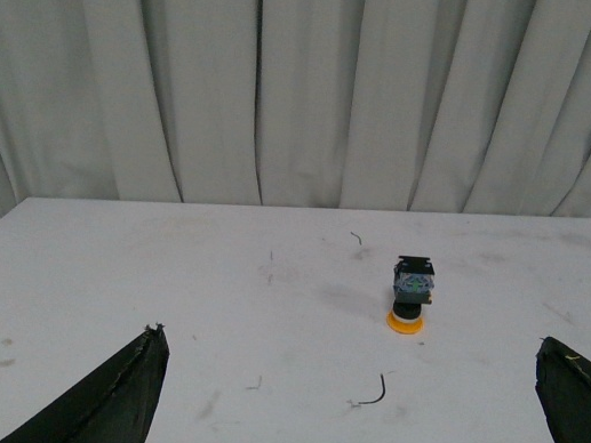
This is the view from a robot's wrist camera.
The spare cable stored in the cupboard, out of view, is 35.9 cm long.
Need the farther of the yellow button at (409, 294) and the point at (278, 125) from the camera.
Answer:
The point at (278, 125)
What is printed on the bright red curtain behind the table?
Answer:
The curtain isn't bright red but a pale grey, and no print can be seen on it.
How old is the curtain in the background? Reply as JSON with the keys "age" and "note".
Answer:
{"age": null, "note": "The photo can't show how old the curtain is."}
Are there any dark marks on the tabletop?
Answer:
Yes, there are a few.
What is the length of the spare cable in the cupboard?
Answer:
The spare cable is 35.9 cm long.
